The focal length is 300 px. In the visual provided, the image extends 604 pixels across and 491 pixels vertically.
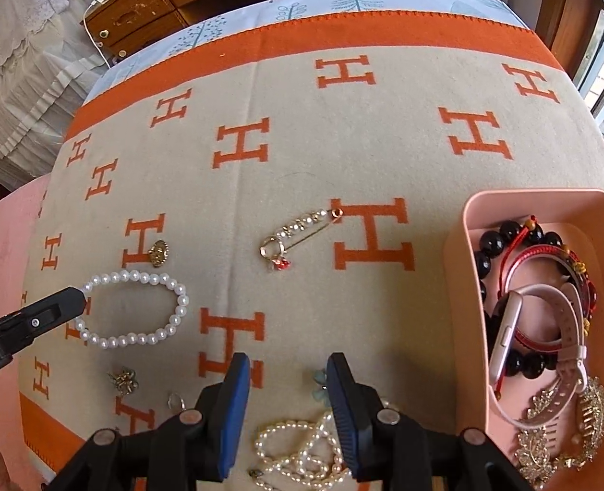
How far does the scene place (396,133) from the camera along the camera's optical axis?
18.5cm

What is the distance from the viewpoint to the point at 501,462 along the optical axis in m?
0.047

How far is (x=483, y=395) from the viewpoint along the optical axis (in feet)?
0.289

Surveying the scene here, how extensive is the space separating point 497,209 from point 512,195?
0.014 metres

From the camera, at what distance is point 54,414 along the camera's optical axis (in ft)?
0.624

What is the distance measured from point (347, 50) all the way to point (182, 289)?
0.811ft

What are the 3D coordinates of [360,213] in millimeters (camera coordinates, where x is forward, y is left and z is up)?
(173, -35, 19)

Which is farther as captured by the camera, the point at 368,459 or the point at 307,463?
the point at 307,463

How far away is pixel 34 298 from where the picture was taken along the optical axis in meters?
0.246

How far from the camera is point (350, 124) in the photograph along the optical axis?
7.71 inches

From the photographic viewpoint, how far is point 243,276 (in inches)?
7.05

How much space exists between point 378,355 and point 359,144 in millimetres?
133

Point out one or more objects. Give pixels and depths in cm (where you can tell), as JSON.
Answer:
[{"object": "pearl safety pin", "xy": [295, 236], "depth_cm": 17.9}, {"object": "pink tray", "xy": [545, 202]}, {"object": "white pearl bracelet", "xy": [133, 308]}, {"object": "tangled pearl necklace", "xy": [300, 452]}, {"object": "H-patterned blanket", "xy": [334, 145], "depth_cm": 19.3}]

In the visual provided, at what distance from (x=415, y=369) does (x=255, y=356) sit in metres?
0.091

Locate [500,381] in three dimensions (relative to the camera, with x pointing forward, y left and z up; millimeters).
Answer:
(112, -103, -64)

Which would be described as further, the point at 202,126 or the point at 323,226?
the point at 202,126

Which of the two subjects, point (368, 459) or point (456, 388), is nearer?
point (368, 459)

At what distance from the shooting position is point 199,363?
168 mm
